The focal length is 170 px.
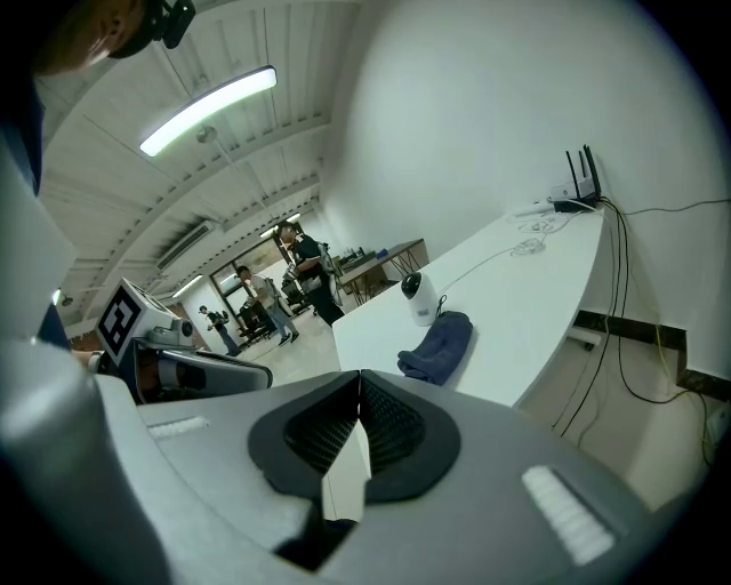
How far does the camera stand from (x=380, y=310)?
0.57 metres

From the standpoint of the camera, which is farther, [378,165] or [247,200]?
[247,200]

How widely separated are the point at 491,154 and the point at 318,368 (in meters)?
2.39

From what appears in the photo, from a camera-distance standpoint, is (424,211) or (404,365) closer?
(404,365)

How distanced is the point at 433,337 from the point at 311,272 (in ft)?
5.43

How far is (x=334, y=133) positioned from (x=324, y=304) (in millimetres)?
2357

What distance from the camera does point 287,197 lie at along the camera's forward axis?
3353mm

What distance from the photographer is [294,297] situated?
188.81 inches

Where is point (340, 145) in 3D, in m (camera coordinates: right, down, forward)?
(-0.325, -1.991, 2.002)

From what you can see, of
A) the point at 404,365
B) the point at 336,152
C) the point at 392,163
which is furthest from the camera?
the point at 336,152

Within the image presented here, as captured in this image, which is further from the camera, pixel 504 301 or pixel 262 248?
pixel 262 248

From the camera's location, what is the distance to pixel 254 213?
319.3 centimetres

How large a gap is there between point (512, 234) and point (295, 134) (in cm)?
259.1

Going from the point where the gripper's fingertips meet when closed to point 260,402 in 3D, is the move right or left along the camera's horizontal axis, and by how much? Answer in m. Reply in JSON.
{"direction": "left", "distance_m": 0.034}

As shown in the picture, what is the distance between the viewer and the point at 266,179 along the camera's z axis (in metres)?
2.60

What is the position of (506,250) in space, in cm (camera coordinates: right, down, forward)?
(45.5, -12.1, 45.7)

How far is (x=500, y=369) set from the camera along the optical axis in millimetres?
179

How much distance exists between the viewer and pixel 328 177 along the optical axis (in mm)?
2988

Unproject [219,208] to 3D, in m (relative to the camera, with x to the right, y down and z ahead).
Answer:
(-2.660, -1.475, 2.476)

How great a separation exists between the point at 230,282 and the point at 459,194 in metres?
5.19

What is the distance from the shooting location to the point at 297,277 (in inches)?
69.15

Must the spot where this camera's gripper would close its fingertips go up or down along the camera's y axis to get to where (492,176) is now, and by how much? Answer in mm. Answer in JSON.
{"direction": "up", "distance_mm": 716}

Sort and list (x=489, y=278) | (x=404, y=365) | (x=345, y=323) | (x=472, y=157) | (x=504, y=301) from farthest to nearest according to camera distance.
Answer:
(x=472, y=157) > (x=345, y=323) > (x=489, y=278) > (x=504, y=301) > (x=404, y=365)

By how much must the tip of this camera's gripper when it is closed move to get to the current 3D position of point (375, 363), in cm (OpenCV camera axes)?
(2.9, 9.8, 22.3)

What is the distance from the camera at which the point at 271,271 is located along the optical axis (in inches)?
171.19

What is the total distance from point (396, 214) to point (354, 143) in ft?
3.39

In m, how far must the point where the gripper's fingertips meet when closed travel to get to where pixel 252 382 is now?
0.09
